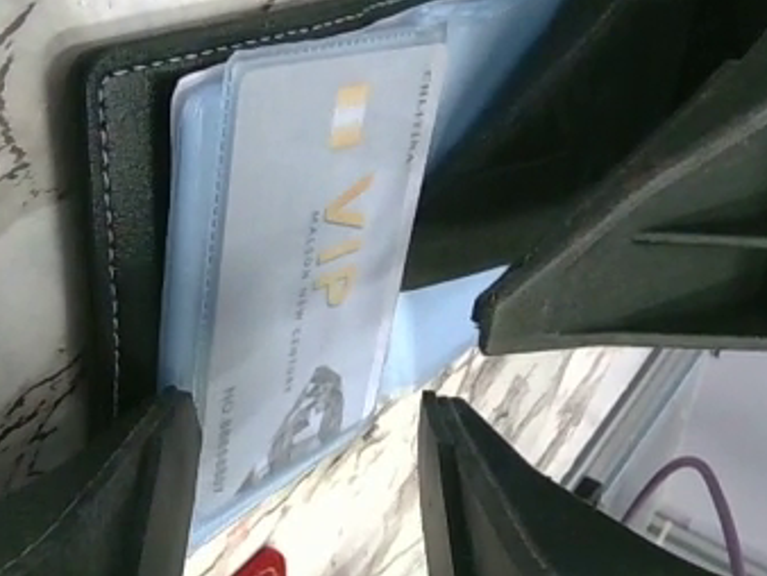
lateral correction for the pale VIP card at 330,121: Right by 4mm.
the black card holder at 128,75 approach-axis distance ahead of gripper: 16mm.
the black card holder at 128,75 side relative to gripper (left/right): Left.
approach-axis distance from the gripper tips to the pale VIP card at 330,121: 38mm.
